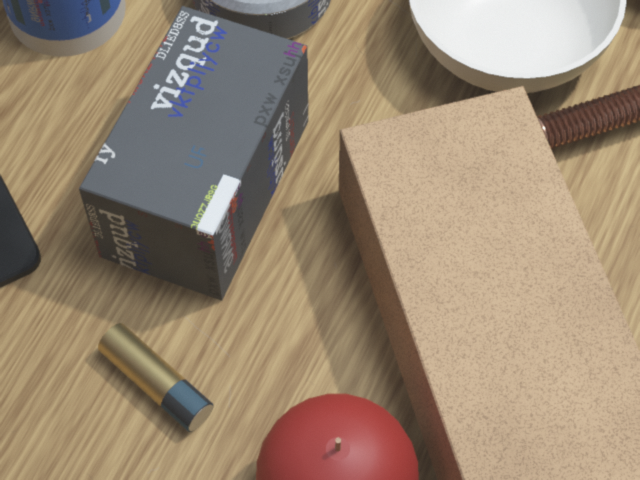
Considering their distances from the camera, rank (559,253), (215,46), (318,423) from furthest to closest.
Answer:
(215,46) → (559,253) → (318,423)

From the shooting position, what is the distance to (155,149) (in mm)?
664

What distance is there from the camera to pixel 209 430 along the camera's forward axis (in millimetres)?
667

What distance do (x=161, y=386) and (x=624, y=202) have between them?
0.888ft

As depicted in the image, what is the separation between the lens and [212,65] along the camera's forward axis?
0.689 metres

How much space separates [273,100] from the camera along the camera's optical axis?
2.225ft

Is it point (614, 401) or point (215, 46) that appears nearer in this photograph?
point (614, 401)

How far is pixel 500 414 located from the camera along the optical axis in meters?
0.606

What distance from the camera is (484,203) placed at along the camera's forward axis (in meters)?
0.661

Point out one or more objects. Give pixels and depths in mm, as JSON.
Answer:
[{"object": "battery", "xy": [155, 377], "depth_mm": 661}]

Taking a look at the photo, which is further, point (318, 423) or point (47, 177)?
point (47, 177)

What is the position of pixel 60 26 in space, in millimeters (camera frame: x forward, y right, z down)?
(756, -146, -120)

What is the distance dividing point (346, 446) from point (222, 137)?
0.172 meters

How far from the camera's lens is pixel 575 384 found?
0.614 meters

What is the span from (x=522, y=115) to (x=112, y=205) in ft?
0.698

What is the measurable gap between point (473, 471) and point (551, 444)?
38 mm

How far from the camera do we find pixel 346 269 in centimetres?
71.1

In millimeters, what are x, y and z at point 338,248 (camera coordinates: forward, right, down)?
(717, 10, 5)
